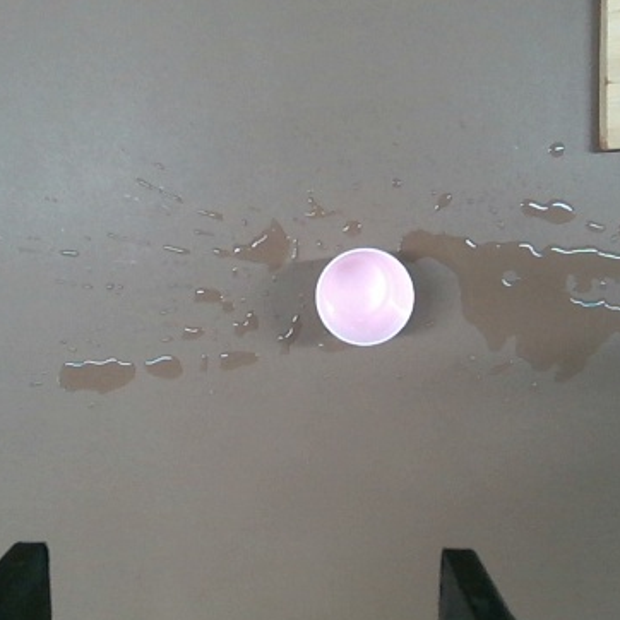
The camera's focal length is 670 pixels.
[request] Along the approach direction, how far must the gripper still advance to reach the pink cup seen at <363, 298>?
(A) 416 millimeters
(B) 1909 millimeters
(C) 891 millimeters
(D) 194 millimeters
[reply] (A)
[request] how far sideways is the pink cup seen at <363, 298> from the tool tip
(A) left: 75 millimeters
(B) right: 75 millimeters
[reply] (B)
